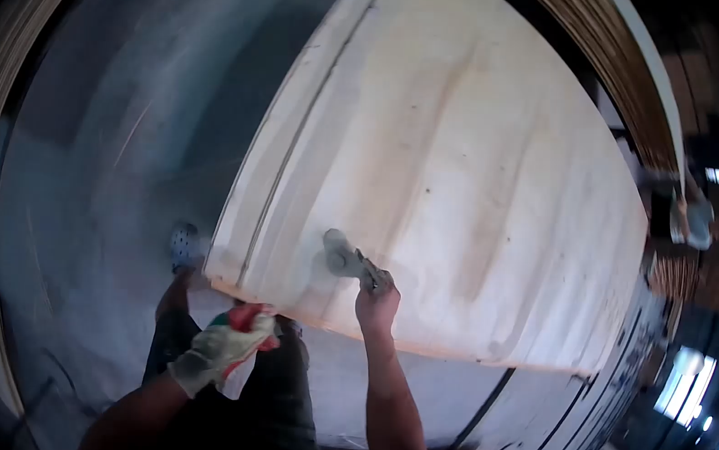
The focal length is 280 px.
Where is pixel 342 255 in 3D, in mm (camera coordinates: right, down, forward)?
(-36, 67, 603)

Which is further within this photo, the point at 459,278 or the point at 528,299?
the point at 528,299

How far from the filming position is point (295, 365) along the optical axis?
63.9 centimetres

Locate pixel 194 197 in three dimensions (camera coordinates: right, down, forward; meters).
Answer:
(-0.683, -0.124, 1.010)

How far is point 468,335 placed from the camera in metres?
0.754

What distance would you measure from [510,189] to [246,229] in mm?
722

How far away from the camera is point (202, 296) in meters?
1.031

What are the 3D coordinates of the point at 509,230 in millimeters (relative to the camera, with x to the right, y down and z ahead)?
(449, 10, 750)

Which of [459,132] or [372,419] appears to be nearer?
[372,419]

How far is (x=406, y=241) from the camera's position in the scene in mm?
658

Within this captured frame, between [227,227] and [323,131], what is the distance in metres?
0.289

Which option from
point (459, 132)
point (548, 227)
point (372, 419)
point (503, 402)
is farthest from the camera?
point (503, 402)

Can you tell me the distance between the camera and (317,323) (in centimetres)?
61.6

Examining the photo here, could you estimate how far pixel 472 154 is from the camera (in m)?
0.691

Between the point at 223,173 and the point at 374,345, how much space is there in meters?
1.012

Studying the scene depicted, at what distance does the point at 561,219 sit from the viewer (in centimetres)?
81.9

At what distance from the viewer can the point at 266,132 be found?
55.0 cm

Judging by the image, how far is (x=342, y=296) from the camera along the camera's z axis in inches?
24.28

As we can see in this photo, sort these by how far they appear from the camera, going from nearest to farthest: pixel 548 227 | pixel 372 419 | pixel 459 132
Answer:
pixel 372 419, pixel 459 132, pixel 548 227

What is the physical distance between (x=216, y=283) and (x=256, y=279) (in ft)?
0.318

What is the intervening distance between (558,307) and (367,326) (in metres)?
0.892

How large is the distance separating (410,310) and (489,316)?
28.8cm

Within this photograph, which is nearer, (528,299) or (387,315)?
(387,315)
